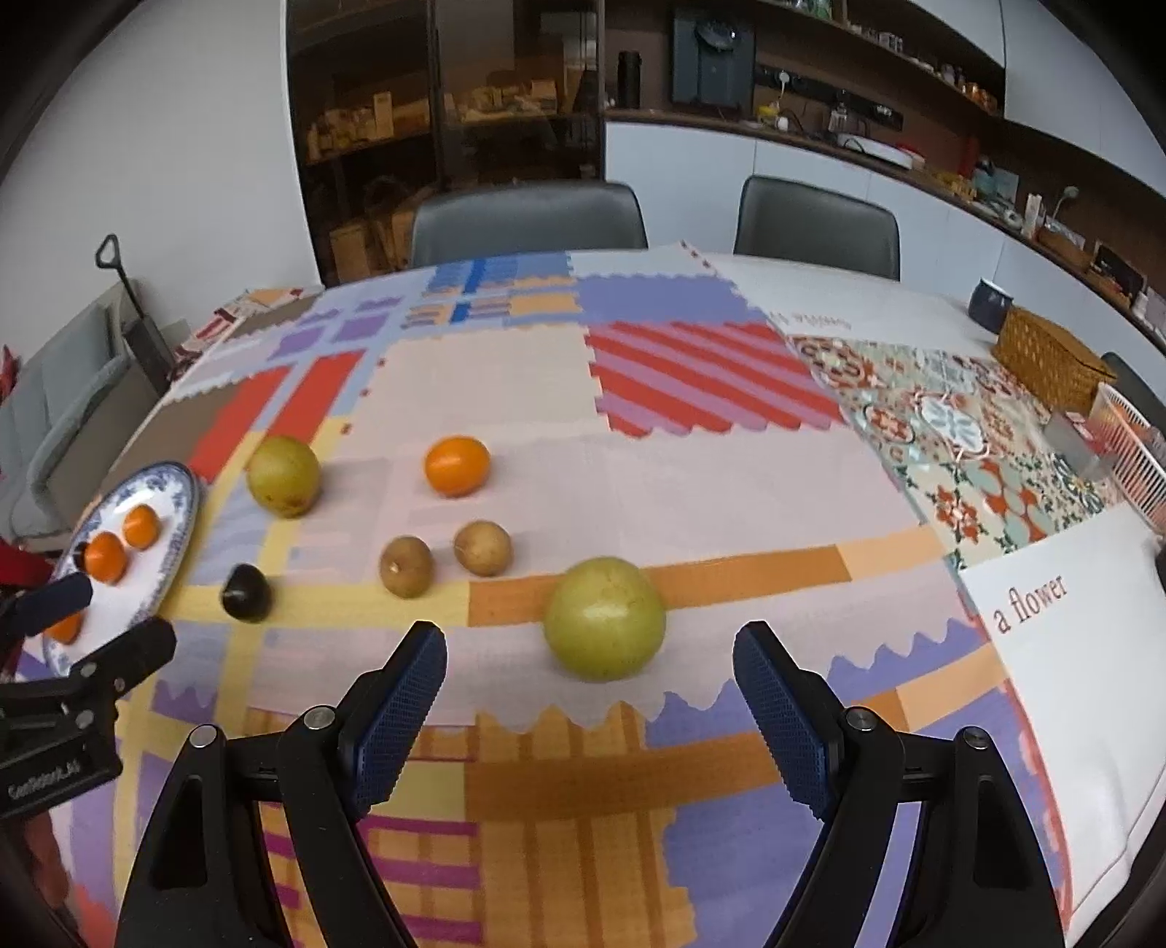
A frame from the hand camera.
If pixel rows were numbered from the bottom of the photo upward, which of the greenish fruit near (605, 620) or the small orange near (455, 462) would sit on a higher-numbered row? the small orange
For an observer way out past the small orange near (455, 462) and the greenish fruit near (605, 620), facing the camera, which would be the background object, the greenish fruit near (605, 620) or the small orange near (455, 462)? the greenish fruit
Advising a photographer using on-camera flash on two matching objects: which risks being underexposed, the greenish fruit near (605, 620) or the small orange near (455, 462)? the small orange
